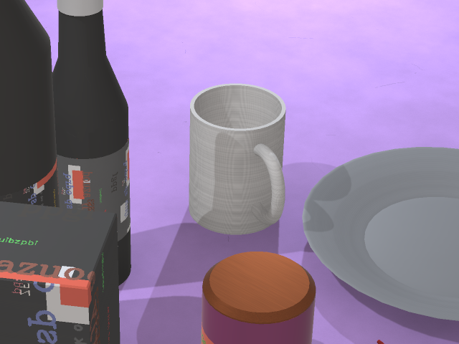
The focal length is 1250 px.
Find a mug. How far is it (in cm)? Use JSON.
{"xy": [237, 158], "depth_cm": 93.6}
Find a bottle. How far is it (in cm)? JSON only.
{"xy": [91, 122], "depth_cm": 83.2}
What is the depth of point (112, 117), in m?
0.840
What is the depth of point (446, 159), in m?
1.042
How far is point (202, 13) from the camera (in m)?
1.309
